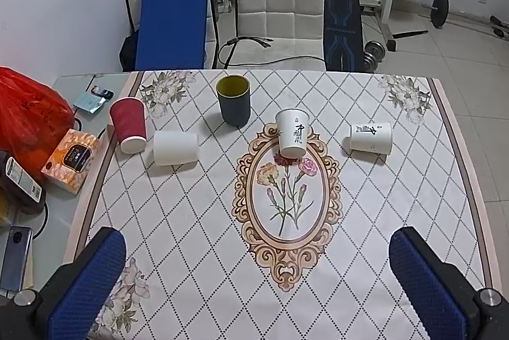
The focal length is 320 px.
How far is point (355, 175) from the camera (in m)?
0.63
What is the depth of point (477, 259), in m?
0.49
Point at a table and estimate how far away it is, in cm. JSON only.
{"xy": [384, 281], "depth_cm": 49.0}
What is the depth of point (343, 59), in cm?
173.3
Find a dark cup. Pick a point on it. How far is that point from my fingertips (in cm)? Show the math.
Where the fingertips would meet: pixel (255, 217), depth ≈ 13.1 cm
Dark cup: pixel (233, 99), depth ≈ 64.9 cm
Ahead = object depth - fingertip depth = 64.9 - 13.1 = 51.8 cm
Right of the fingertips ≈ -4.5 cm
Down from the fingertips ≈ -10.5 cm
Total distance = sqrt(ahead^2 + right^2 + down^2) = sqrt(51.8^2 + (-4.5)^2 + (-10.5)^2) = 53.0 cm
